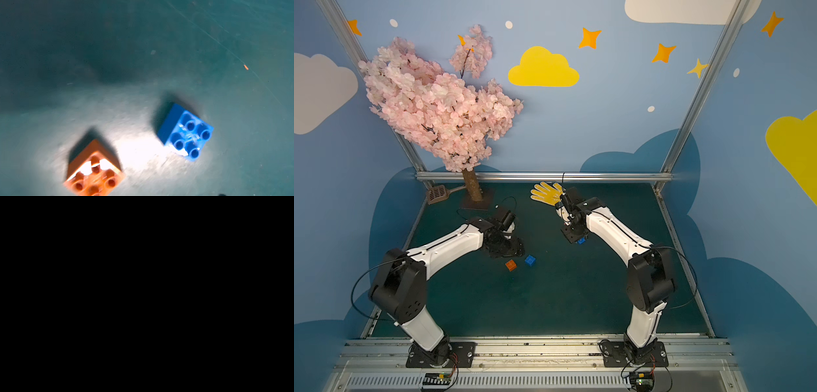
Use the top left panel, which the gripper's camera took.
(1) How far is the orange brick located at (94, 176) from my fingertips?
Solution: ~5.3 centimeters
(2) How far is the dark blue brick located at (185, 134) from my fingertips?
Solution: ~6.9 centimeters
